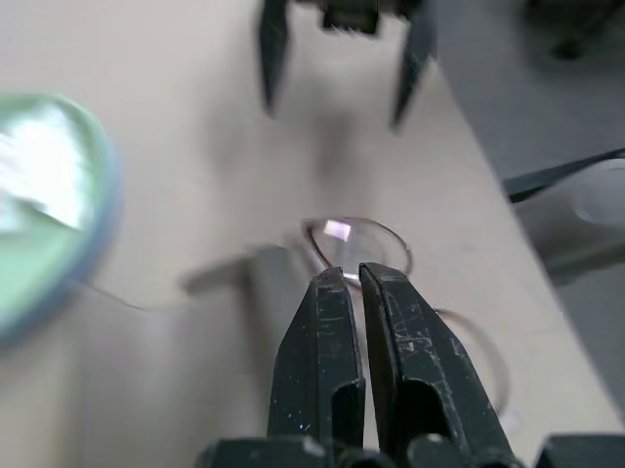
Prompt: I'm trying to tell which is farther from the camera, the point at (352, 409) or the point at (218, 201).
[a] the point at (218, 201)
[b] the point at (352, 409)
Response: a

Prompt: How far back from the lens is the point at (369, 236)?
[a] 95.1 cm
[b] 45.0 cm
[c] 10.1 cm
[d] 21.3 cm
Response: d

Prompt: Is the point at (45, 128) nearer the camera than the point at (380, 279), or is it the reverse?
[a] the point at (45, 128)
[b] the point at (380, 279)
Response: b

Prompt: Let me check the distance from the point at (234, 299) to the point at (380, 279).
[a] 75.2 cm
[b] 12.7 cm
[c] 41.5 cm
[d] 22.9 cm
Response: b

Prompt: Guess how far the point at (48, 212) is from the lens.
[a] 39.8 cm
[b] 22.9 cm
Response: b

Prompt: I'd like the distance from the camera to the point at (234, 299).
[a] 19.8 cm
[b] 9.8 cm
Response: a

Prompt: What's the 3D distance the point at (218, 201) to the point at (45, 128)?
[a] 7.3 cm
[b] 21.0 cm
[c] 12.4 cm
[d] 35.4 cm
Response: c

